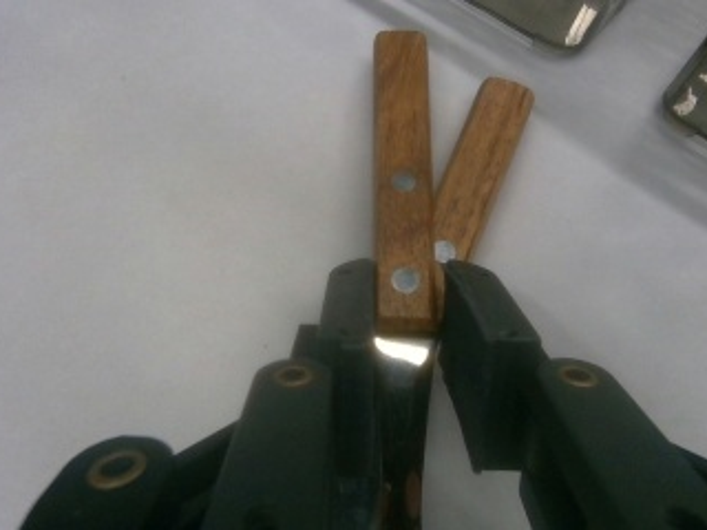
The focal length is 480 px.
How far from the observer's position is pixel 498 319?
73 mm

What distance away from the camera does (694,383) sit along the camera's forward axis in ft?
0.369

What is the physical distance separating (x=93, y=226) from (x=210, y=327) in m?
0.045

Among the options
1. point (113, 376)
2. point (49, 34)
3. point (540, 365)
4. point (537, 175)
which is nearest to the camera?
point (540, 365)

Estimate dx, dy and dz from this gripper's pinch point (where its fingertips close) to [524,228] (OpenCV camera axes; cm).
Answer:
(3.5, -1.7, 1.8)

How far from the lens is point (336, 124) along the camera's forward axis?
0.145m

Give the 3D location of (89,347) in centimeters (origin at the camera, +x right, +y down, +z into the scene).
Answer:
(-6.4, 2.0, 11.7)

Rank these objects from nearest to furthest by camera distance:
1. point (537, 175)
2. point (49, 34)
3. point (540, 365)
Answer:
point (540, 365) → point (537, 175) → point (49, 34)

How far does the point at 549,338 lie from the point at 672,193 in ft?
0.199

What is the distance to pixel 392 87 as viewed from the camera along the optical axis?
0.110m

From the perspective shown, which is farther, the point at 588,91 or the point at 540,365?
the point at 588,91

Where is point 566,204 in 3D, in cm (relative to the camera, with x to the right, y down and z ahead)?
(6.0, -1.7, 13.3)

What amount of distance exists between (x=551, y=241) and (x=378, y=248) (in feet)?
0.200

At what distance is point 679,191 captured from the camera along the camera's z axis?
13.5cm

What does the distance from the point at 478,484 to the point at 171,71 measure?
14.8cm

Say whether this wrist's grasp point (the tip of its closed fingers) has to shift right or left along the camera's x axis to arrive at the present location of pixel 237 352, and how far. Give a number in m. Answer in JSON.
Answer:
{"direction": "left", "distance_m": 0.040}

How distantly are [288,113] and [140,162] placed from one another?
4.5 centimetres

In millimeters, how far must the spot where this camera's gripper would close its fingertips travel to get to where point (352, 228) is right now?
27

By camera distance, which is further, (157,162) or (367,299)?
(157,162)

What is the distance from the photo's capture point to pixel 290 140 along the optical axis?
14.3 cm

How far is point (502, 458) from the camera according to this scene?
0.232 feet

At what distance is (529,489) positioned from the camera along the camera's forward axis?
68 mm

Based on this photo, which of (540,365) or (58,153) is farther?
(58,153)

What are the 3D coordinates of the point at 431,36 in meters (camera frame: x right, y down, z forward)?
(0.026, -0.077, 0.160)

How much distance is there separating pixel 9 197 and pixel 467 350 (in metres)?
0.132

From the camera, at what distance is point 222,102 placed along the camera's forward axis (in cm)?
14.9

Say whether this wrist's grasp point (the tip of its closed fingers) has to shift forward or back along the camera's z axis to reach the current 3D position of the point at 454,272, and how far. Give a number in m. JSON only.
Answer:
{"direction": "back", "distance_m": 0.023}
